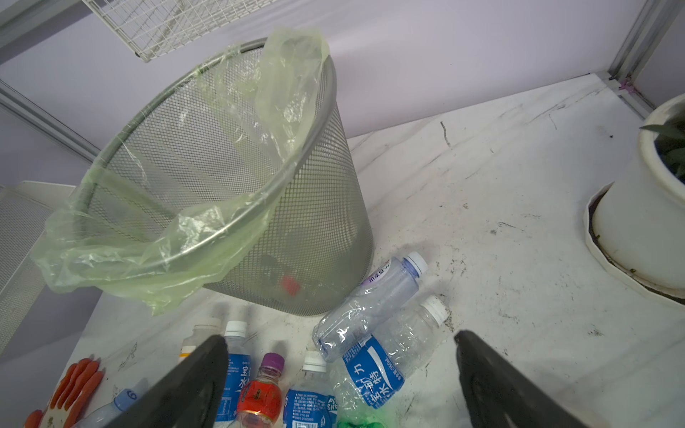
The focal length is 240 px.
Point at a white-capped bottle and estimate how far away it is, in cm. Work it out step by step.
Location: (386, 290)
Opposite edges: (319, 349), (422, 258)
Size in pixels = √((422 − 319)² + (349 − 258)²) = 137 px
Real size ≈ 18.0 cm
Distance = focal length × real size / size in pixels = 240 × 18.0 / 137 = 31.5 cm
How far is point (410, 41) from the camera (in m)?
0.431
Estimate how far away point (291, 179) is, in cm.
15.4
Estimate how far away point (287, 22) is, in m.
0.408
